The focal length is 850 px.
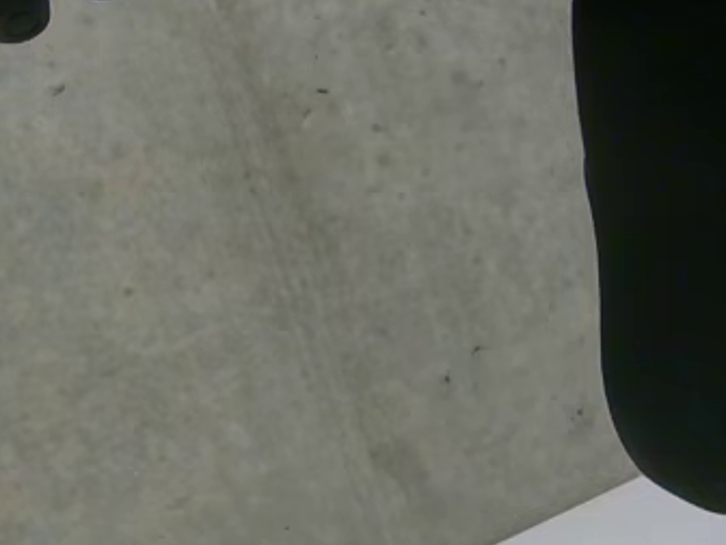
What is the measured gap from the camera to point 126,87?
679 millimetres

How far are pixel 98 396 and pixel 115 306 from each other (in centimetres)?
7.4

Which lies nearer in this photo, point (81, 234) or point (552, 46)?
point (81, 234)

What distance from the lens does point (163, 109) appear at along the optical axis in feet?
2.256

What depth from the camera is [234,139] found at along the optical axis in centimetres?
70.6

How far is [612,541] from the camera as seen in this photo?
2.271ft

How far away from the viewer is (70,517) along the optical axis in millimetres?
642

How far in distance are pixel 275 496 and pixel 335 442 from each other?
0.224ft

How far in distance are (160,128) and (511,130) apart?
1.036 ft

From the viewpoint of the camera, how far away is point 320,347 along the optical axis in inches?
28.31

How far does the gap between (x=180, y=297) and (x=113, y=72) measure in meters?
0.190

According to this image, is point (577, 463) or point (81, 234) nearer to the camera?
point (81, 234)

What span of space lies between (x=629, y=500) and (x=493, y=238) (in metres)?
0.258

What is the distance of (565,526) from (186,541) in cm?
32.7

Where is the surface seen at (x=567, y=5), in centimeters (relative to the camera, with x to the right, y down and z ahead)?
(18.8, -24.9, 82.2)

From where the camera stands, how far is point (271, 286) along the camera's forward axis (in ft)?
2.323

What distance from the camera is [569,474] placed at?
0.789 metres

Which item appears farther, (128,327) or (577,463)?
(577,463)

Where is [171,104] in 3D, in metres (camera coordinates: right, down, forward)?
(-0.158, -0.138, 0.690)

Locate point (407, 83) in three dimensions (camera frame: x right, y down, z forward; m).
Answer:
(0.037, -0.166, 0.761)

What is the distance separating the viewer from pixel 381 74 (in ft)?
2.470
